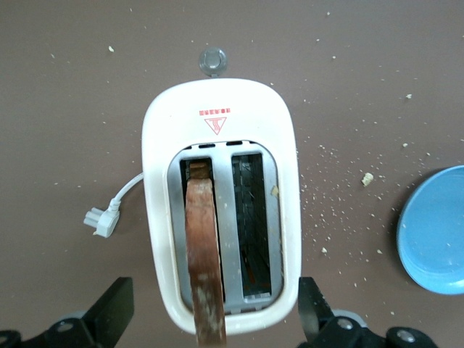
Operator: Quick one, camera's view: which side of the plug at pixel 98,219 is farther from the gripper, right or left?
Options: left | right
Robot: left
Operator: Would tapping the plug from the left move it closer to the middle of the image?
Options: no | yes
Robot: yes
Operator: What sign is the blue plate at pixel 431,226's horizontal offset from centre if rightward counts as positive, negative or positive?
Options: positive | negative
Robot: positive
